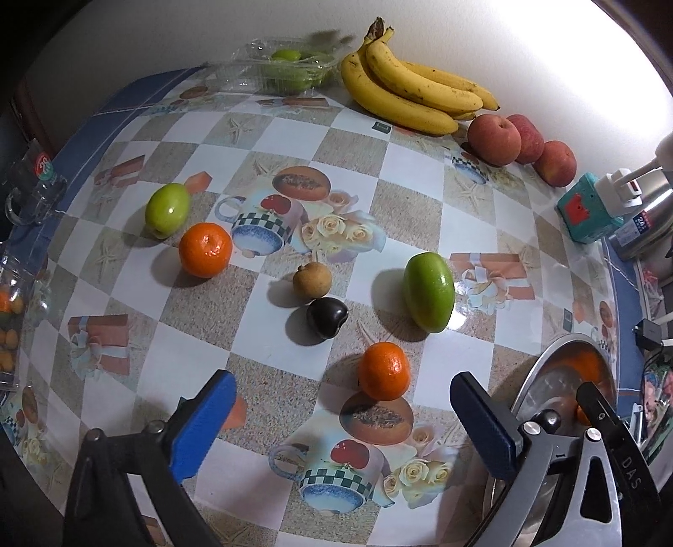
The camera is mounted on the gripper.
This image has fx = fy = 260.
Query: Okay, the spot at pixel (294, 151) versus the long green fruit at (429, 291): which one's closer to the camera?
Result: The long green fruit at (429, 291)
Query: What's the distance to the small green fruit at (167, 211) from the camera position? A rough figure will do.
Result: 16 centimeters
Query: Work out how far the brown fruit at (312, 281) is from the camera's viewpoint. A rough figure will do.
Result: 17 centimeters
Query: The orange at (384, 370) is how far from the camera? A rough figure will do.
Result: 14 centimeters
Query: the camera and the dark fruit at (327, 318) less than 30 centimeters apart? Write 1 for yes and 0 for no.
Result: 1
